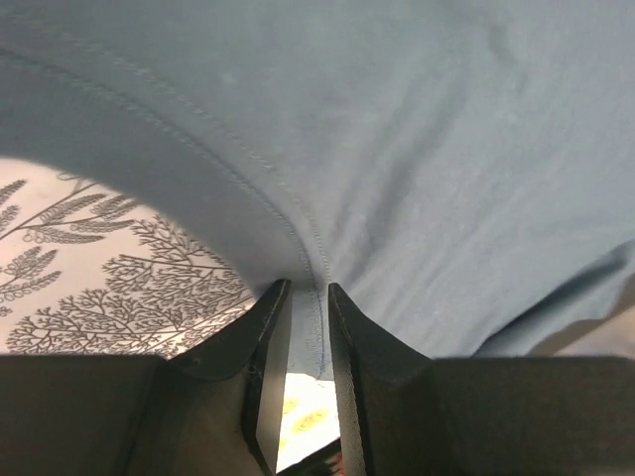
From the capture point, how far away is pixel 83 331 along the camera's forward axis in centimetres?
13.2

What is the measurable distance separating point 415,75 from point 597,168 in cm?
14.3

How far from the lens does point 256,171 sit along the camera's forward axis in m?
0.120

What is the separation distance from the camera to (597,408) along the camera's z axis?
0.031m

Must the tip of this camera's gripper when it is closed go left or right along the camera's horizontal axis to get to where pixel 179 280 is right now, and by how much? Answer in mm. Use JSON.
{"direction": "left", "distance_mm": 44}

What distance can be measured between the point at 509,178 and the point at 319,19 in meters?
0.125

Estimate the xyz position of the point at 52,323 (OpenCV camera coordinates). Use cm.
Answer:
(-8.3, 2.6, 12.4)

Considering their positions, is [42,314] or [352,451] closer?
[352,451]

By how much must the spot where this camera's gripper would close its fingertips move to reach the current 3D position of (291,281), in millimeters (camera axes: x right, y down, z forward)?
(-6, -2, 5)

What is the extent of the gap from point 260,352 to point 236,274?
64mm

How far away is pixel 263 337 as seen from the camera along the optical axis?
89 millimetres

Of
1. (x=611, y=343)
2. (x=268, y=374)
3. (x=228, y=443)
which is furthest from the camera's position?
(x=611, y=343)

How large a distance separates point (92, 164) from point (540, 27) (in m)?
0.141

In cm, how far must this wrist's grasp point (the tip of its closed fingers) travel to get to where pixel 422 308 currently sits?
9.8

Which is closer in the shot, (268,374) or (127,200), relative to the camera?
(268,374)

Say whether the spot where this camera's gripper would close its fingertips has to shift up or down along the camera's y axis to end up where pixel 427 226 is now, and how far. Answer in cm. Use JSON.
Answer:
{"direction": "up", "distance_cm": 2.5}

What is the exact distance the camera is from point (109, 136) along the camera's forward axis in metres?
0.099

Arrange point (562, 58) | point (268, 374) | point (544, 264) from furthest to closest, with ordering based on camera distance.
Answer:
point (544, 264) → point (562, 58) → point (268, 374)

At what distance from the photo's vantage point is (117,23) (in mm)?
85

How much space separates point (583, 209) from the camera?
22.4 centimetres

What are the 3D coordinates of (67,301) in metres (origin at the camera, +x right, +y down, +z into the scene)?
(-0.076, 0.019, 0.122)

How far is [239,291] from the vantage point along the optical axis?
14.7 cm

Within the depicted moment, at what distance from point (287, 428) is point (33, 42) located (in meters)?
0.233

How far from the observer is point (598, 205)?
8.93 inches

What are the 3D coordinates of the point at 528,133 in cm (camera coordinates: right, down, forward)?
(9.2, -4.6, 16.3)

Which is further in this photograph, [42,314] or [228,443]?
[42,314]

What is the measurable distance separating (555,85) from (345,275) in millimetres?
111
